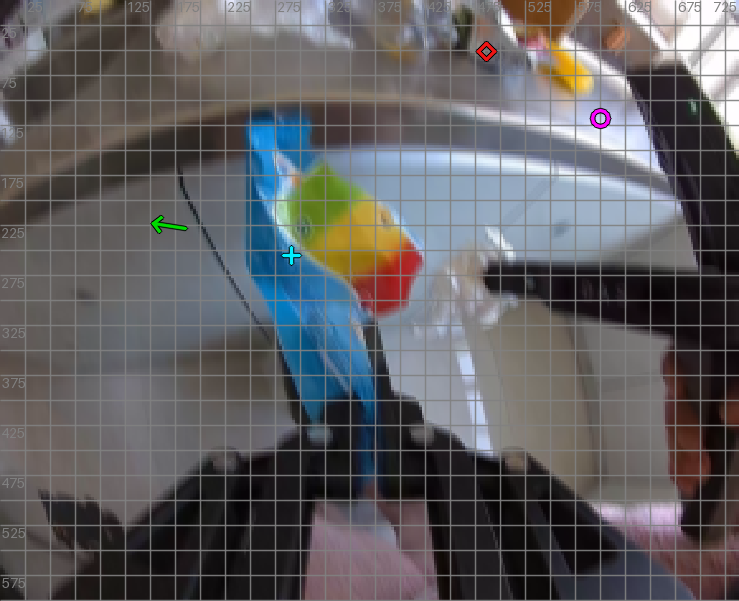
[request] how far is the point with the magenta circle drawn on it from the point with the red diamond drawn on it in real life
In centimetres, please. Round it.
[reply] ~17 centimetres
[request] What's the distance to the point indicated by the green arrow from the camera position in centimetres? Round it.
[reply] ~21 centimetres
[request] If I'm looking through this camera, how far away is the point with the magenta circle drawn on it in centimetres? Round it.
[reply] ~23 centimetres
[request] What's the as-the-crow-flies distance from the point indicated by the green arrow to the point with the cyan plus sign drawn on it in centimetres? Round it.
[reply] ~18 centimetres
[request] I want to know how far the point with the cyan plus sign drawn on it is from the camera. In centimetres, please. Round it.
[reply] ~13 centimetres
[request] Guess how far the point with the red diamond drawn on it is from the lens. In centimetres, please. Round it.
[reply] ~19 centimetres
